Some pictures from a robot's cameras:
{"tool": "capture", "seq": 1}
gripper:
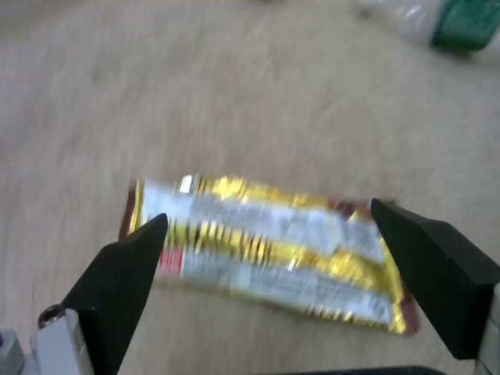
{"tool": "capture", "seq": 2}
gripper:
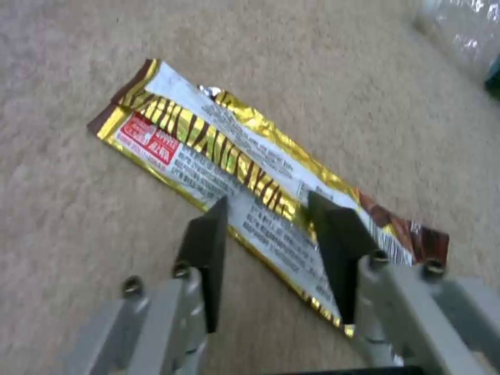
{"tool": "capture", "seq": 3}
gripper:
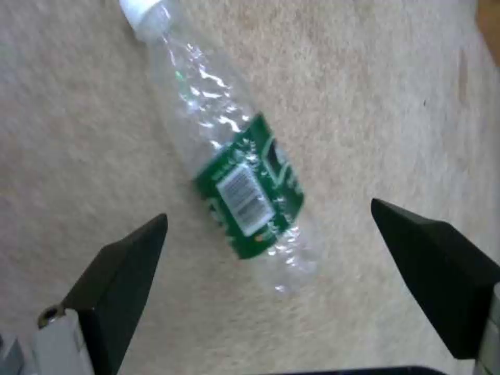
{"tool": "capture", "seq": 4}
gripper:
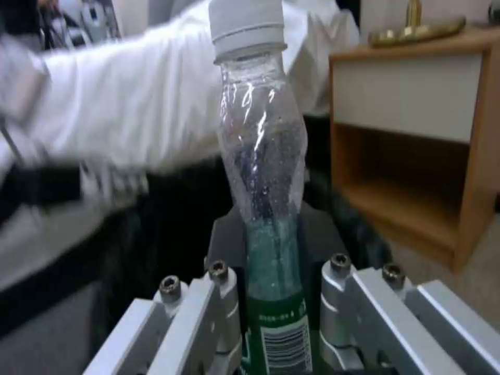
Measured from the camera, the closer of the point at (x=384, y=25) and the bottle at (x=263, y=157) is the bottle at (x=263, y=157).
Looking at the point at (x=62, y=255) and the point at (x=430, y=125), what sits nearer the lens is the point at (x=62, y=255).
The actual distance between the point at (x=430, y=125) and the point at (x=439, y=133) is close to 1 inch.
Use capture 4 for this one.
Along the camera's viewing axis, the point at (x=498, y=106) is 24 inches out.
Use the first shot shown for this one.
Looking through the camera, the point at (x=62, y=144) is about 9 inches away.
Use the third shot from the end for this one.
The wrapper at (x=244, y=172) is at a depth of 6 inches.
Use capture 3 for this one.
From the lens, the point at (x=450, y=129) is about 20 inches away.
